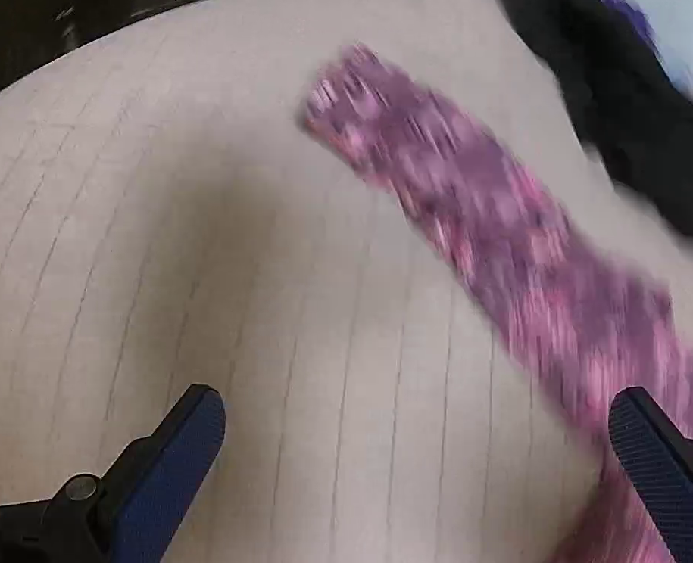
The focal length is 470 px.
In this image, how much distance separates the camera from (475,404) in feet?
0.94

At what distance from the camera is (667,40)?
57.5 centimetres

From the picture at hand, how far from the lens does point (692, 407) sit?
0.31 meters

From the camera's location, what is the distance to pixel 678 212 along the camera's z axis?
1.298 feet

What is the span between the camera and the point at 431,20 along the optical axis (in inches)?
16.53

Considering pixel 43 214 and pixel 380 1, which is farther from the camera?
pixel 380 1

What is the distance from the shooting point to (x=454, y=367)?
29.3 centimetres

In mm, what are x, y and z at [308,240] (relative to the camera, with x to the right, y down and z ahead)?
(-25, -26, 300)

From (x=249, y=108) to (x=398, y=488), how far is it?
0.28m

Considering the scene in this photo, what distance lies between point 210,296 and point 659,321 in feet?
1.12

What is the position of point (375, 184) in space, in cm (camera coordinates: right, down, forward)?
(2.0, -7.0, 33.0)

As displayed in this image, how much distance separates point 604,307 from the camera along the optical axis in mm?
323

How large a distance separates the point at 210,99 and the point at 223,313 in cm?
16.4

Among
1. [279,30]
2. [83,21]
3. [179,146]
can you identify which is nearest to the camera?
[179,146]

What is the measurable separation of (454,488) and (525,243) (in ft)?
0.58

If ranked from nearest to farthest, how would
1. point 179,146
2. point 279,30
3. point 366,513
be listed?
point 366,513 < point 179,146 < point 279,30

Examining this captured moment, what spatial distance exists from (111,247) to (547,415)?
12.16 inches

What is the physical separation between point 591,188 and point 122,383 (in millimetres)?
415

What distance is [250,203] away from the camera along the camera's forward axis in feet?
0.98

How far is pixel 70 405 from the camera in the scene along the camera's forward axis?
8.82 inches

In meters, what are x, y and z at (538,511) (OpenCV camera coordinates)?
(0.122, 0.158, 0.268)

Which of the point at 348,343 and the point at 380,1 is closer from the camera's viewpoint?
the point at 348,343

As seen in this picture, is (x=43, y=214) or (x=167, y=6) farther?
(x=167, y=6)
